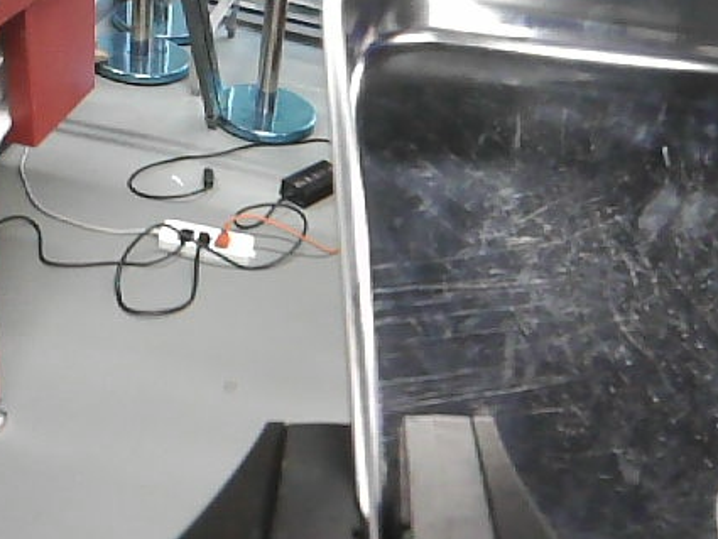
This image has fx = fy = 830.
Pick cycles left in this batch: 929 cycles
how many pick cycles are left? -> 929 cycles
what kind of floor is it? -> It's a plain, smooth grey floor.
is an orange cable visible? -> Yes, there's an orange cable in view.
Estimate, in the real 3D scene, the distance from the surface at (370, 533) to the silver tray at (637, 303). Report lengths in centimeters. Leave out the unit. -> 11.4
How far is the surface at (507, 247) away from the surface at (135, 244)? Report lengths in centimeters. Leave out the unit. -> 184.9
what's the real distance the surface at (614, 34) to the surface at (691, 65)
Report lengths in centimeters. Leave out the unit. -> 2.2
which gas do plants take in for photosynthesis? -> carbon dioxide
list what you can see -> scratched metal tray, gripper jaws, power strip, cables, black adapter, round metal bases, red object
